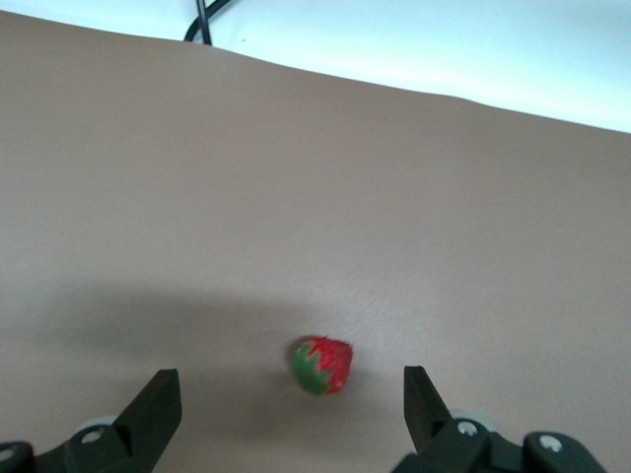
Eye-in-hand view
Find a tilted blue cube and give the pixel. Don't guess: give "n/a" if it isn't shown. n/a
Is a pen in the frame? No
How far away from the viewer does the strawberry sit? I need it in centimeters. Don't guess: give "n/a" if it isn't shown. The z-distance from the camera to the strawberry is 20.2 centimetres.
